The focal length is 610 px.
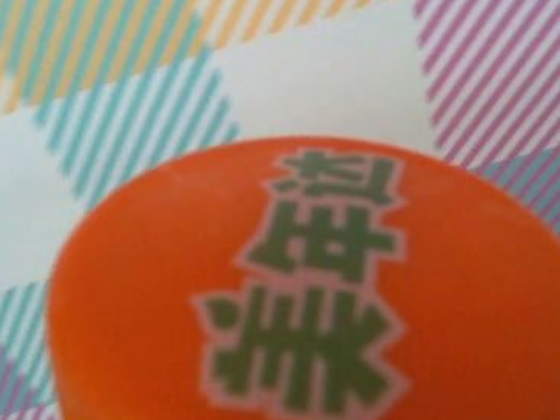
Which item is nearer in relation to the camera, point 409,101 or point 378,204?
point 378,204

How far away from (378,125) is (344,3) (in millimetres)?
56

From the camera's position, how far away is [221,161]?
7.4cm

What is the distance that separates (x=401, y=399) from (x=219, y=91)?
9.54 inches

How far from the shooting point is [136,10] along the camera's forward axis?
260 millimetres

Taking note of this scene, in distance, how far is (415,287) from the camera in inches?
2.15

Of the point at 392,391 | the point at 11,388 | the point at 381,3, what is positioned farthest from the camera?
the point at 11,388

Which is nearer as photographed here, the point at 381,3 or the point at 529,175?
the point at 381,3

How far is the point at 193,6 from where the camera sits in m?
0.260

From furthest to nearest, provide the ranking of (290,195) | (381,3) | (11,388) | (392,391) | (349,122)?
(11,388)
(349,122)
(381,3)
(290,195)
(392,391)

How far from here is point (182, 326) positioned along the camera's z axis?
5.1 centimetres

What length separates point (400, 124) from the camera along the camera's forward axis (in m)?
0.284

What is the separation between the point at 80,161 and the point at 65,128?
0.017m

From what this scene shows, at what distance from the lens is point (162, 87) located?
0.276 meters

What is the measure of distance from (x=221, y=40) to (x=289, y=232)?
0.720ft

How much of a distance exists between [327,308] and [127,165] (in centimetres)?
25.4

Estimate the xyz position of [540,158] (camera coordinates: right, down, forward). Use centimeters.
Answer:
(12.7, -2.5, 29.3)

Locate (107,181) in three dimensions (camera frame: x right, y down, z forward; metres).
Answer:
(-0.083, -0.013, 0.298)

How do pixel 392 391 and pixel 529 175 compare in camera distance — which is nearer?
pixel 392 391

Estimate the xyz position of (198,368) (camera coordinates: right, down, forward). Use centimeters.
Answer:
(-0.6, 1.3, 4.7)

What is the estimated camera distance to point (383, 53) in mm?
269

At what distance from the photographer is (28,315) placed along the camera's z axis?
337 millimetres

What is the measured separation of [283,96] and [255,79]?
0.014 meters
